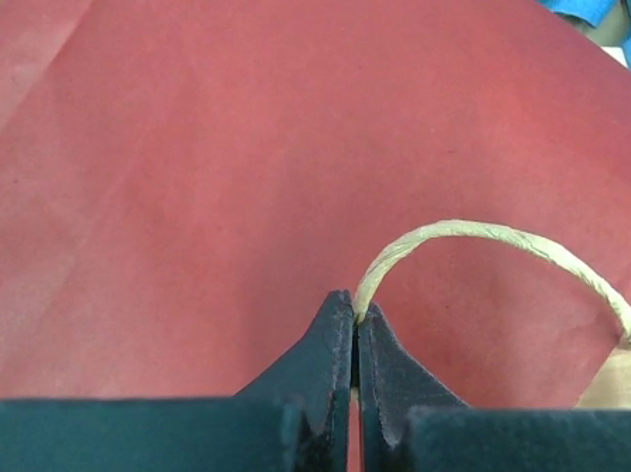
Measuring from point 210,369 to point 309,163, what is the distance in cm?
7.4

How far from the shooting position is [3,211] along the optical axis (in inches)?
7.51

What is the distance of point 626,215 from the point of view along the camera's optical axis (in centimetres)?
16.9

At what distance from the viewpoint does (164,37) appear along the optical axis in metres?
0.197

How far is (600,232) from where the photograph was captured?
0.169 metres

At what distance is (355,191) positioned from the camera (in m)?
0.183

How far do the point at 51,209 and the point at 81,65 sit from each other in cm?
5.2

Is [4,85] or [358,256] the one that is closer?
[358,256]

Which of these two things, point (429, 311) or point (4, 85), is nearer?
point (429, 311)

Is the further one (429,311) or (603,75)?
(603,75)

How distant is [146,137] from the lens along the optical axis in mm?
193

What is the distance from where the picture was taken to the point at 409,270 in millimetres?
170

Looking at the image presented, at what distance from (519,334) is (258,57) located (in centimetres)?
12.7

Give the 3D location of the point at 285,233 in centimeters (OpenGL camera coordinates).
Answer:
(-1.0, 0.1, -18.0)

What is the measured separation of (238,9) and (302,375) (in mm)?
150

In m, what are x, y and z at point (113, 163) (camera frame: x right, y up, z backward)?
(-0.068, 0.025, -0.193)

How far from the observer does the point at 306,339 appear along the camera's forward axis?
111mm
